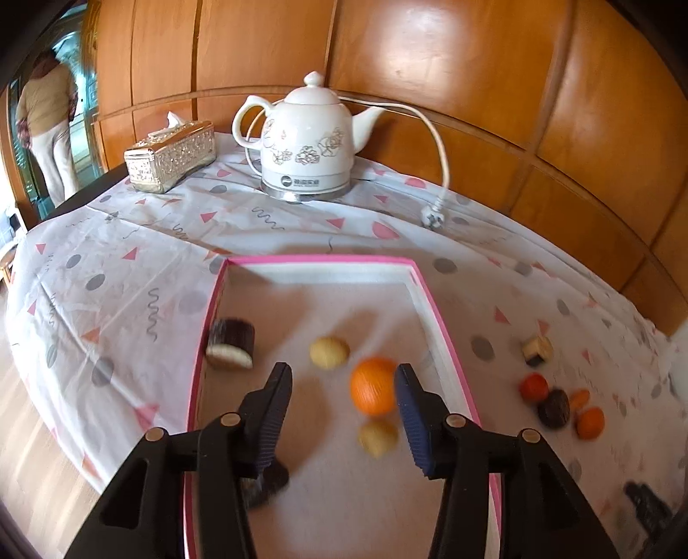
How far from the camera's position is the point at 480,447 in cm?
6.0

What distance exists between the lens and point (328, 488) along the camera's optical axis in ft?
0.45

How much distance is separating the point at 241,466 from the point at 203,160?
1.810 ft

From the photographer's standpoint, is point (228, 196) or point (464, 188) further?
point (464, 188)

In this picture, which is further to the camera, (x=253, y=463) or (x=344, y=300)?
(x=344, y=300)

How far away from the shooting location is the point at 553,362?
23.3cm

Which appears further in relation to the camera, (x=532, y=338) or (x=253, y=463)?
(x=532, y=338)

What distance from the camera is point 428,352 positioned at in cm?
21.6

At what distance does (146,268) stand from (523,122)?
584mm

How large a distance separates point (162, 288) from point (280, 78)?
17.91 inches

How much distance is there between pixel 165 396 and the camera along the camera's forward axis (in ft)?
0.52

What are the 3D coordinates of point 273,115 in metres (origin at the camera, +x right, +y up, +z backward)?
(-0.097, 0.260, -0.299)

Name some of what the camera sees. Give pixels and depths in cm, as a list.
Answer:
- cardboard tray [424, 296]: 23.1 cm
- white ceramic kettle [308, 144]: 30.5 cm

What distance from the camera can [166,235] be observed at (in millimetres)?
284

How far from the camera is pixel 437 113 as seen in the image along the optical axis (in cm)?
34.1

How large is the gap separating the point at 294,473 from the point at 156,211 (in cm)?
40.5

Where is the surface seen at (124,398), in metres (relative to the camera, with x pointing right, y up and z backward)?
(-0.174, -0.079, -0.146)

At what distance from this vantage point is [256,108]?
42.1 cm
